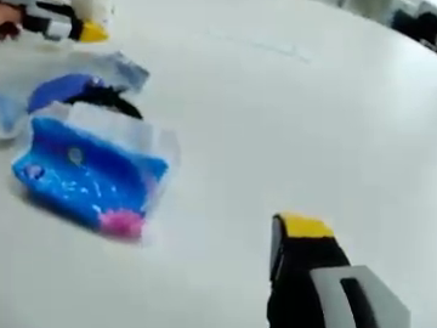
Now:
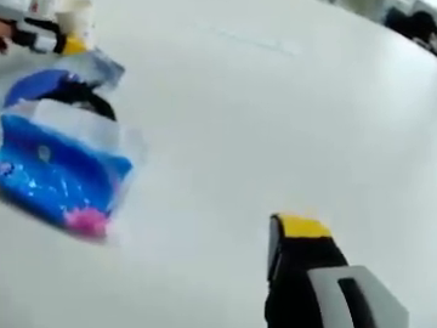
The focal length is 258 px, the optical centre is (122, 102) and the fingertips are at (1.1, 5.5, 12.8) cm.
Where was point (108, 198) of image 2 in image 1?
[143, 199]
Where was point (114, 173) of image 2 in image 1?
[149, 174]
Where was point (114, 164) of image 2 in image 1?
[149, 165]
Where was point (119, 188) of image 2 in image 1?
[155, 189]
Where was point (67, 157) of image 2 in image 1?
[100, 159]
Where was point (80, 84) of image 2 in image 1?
[106, 89]
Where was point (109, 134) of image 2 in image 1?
[143, 135]
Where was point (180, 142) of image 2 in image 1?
[207, 145]
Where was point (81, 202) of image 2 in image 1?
[116, 203]
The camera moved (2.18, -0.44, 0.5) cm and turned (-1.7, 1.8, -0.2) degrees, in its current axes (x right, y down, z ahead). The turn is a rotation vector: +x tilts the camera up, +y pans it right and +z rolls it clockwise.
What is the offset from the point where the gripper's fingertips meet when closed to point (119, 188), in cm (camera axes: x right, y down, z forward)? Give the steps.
Match in image 1: (155, 189)
Lens distortion: small
Corrected for the turn = (155, 189) rotated by (1.7, -1.8, 0.2) degrees = (146, 180)
Disparity in x = 146 - 119 = 27 px
Pixels from centre = 146 - 122 = 24 px
Depth = (focal length * move right - pixels from centre * move ahead) / disparity = (258 * 2.18 - 24 * 0.5) / 27 = (562.44 - 12) / 27 = 550.44 / 27 = 20.4 cm
Right of the camera ~ -0.2 cm
Down from the camera ~ 7.1 cm
From the fingertips = (right, down, depth) - fingertips = (-0.2, 7.1, 20.4) - (1.1, 5.5, 12.8) = (-1.3, 1.6, 7.6) cm
Between the fingers? no
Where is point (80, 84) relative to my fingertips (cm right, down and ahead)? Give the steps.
Match in image 1: (106, 89)
Lens distortion: small
Corrected for the turn = (106, 89) rotated by (1.7, -1.8, 0.2) degrees = (98, 81)
Disparity in x = 98 - 80 = 18 px
Pixels from centre = 98 - 122 = -24 px
Depth = (focal length * move right - pixels from centre * move ahead) / disparity = (258 * 2.18 - (-24) * 0.5) / 18 = (562.44 - (-12)) / 18 = 574.44 / 18 = 31.9 cm
Right of the camera = (x - centre x) * depth / focal length = (80 - 122) * 31.9 / 258 = -5.2 cm
Down from the camera = (y - centre y) * depth / focal length = (84 - 102) * 31.9 / 258 = -2.2 cm
From the fingertips = (right, down, depth) - fingertips = (-5.2, -2.2, 31.9) - (1.1, 5.5, 12.8) = (-6.3, -7.7, 19.1) cm
Between the fingers? no
